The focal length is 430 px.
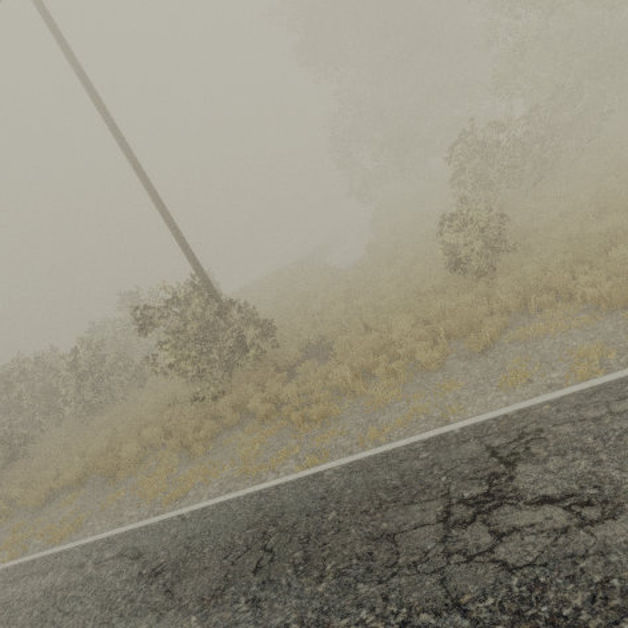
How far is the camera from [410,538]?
4.66m

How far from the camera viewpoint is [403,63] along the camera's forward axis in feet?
87.9

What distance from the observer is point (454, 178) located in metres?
16.9

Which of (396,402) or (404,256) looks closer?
(396,402)

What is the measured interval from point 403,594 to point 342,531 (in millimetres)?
1362

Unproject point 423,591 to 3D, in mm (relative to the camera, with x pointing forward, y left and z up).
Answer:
(3979, -1100, -2790)

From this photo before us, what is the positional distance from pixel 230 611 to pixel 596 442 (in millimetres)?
4833

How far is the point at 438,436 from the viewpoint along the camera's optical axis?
6173 millimetres

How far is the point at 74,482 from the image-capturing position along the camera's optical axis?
11917 mm

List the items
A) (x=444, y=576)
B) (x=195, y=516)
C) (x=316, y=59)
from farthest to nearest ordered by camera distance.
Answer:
1. (x=316, y=59)
2. (x=195, y=516)
3. (x=444, y=576)

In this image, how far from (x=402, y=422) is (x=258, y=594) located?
3.45 meters

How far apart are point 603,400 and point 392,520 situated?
3.14 m

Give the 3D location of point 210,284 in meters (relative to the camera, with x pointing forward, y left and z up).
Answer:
(12.96, 2.99, 0.80)

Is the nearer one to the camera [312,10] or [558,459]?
[558,459]

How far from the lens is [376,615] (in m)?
4.00

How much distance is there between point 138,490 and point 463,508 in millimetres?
7970

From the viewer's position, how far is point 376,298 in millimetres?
13063

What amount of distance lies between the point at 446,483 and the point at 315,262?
951 inches

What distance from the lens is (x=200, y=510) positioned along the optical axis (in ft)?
24.9

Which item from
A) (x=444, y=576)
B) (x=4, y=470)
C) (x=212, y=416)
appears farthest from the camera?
(x=4, y=470)

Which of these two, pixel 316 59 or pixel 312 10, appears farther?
pixel 316 59

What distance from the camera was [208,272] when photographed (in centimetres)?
2694
